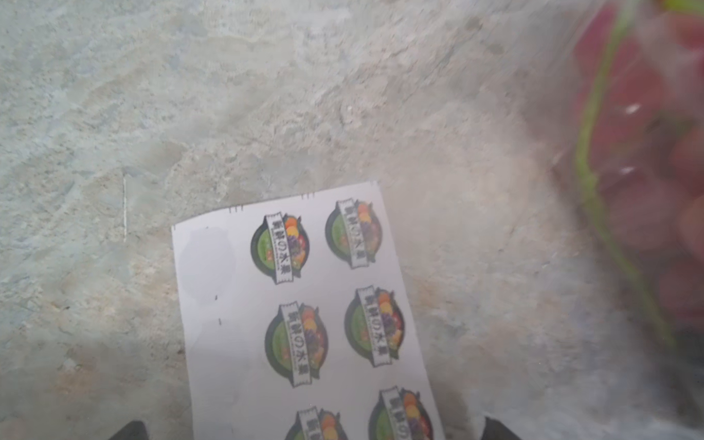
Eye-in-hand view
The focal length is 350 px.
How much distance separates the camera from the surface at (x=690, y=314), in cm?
9.7 cm.

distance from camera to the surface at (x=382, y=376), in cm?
10.4 cm.

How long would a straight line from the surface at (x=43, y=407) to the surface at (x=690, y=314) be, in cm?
18.5 cm.

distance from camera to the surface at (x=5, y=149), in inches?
4.7 in.

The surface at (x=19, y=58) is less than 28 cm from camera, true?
Yes.

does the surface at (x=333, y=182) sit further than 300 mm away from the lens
No.

